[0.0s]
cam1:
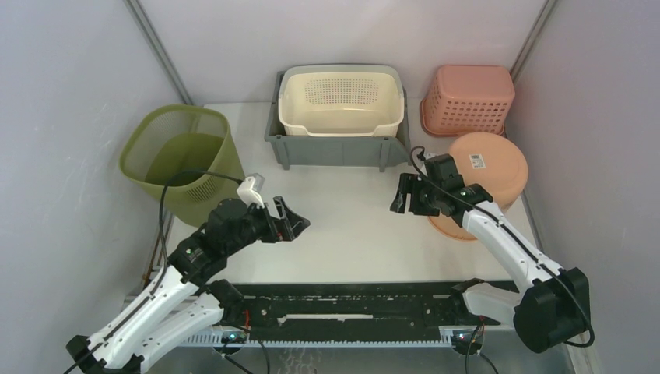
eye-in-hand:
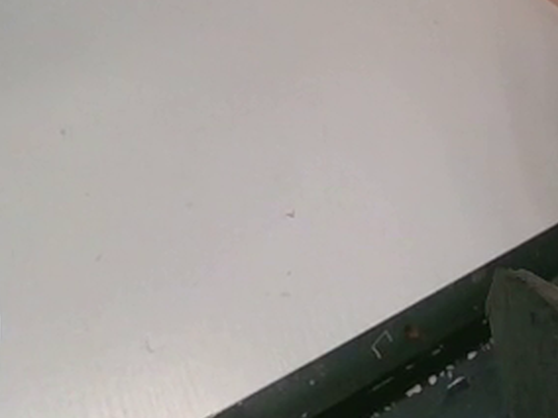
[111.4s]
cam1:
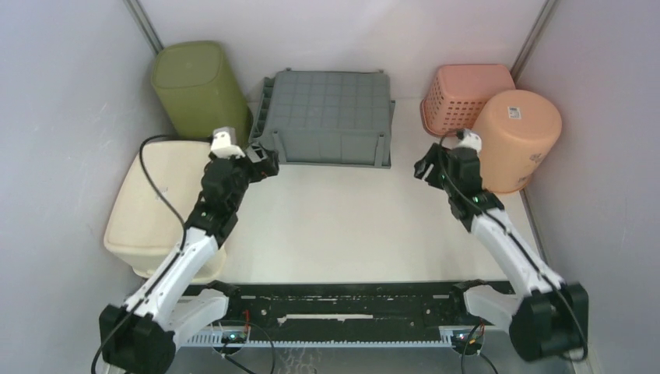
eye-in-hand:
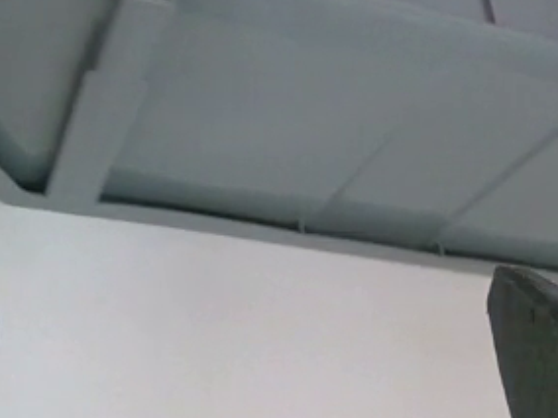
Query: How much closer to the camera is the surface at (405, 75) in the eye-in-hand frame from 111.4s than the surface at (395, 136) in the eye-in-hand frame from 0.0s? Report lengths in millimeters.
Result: 120 mm
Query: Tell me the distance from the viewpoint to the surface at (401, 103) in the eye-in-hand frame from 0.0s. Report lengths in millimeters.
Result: approximately 455 mm
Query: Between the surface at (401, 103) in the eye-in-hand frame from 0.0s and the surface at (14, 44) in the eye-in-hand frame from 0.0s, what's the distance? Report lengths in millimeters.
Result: approximately 213 mm
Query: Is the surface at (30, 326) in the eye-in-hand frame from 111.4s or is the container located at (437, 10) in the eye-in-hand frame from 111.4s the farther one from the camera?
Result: the surface at (30, 326) in the eye-in-hand frame from 111.4s
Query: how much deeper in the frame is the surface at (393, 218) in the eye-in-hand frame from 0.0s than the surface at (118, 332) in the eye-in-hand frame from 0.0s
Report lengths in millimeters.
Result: approximately 102 mm
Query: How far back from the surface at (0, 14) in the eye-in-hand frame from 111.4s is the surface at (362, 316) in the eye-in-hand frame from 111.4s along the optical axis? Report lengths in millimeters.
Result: approximately 159 mm
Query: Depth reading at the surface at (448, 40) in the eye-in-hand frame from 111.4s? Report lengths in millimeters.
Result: approximately 318 mm
